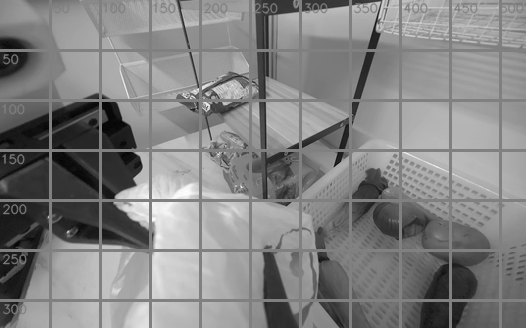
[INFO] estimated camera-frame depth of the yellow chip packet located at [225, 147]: 492 millimeters
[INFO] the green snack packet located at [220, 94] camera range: 372 millimeters
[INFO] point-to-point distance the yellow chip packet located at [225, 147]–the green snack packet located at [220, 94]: 153 millimeters
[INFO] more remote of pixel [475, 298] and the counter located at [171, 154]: the counter located at [171, 154]
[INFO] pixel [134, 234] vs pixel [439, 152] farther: pixel [439, 152]
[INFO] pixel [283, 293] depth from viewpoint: 67 millimeters
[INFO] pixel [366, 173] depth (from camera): 414 millimeters
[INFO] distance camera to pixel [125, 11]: 366 millimeters
